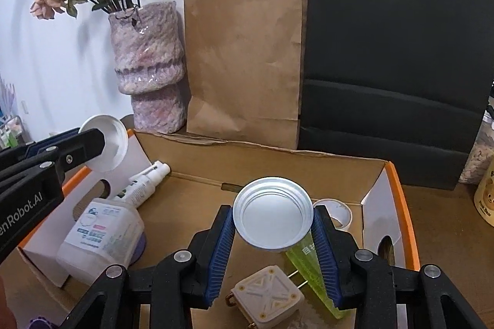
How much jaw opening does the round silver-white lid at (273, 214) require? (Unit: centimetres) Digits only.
3.9
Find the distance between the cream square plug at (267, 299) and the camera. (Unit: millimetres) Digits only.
144
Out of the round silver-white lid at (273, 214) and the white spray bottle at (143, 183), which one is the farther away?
white spray bottle
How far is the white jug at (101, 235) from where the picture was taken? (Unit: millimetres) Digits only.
149
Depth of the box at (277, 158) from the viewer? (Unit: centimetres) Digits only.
25.3
